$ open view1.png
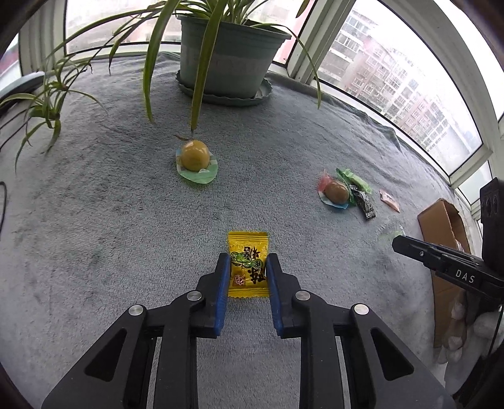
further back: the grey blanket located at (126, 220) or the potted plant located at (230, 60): potted plant
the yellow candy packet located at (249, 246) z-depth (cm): 12.9
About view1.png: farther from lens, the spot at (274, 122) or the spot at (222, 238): spot at (274, 122)
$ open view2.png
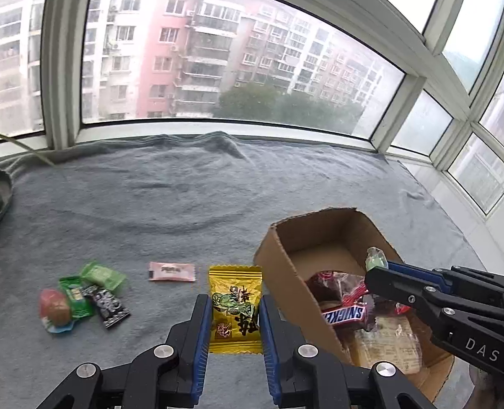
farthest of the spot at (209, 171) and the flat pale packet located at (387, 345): spot at (209, 171)
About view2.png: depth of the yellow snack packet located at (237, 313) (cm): 11.4
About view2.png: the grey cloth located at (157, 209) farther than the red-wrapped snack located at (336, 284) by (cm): 7.6
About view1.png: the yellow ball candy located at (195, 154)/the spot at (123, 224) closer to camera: spot at (123, 224)
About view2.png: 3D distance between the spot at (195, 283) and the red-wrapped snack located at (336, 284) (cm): 14.8
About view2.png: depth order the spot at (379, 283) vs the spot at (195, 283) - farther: spot at (195, 283)
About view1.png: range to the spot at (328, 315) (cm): 6.5
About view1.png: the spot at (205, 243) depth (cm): 14.0
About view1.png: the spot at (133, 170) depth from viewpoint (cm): 15.1
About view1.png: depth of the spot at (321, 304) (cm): 7.1
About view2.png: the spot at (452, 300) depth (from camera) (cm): 10.3
